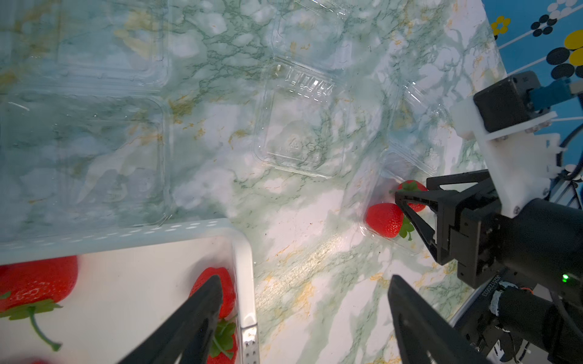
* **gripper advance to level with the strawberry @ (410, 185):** 17 centimeters.
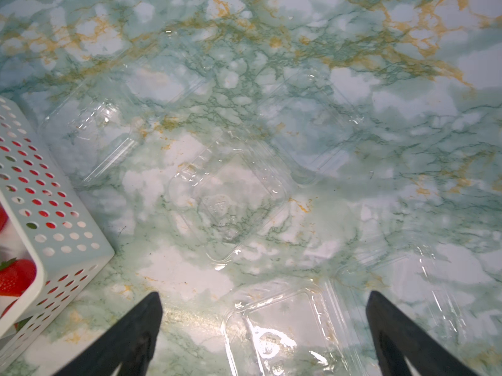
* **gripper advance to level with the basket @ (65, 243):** 9 centimeters.
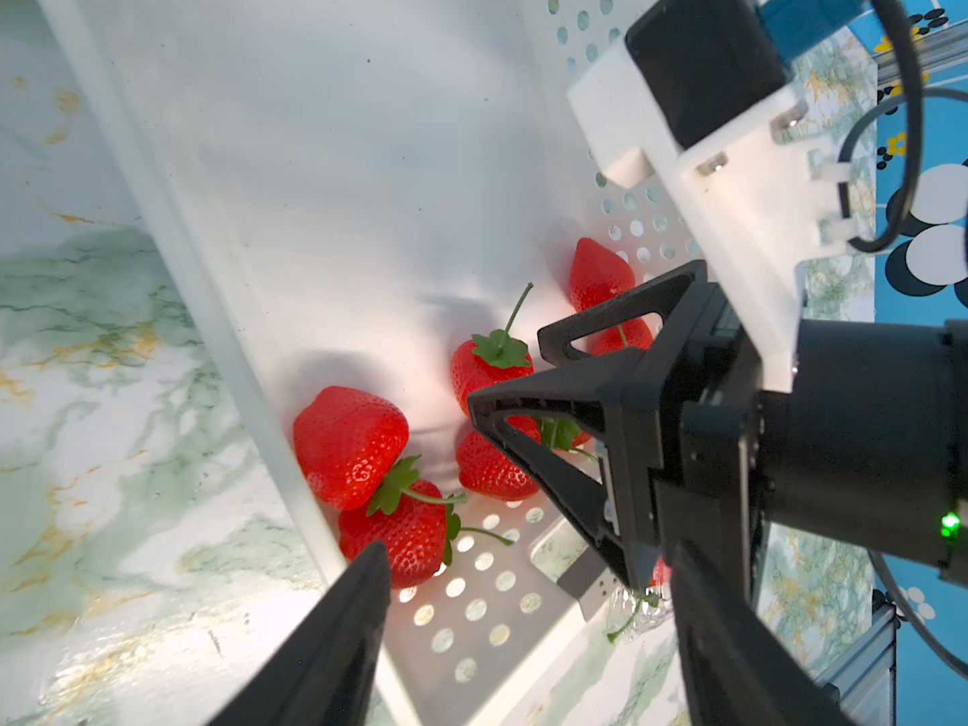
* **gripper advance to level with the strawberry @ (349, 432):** 8 centimeters.
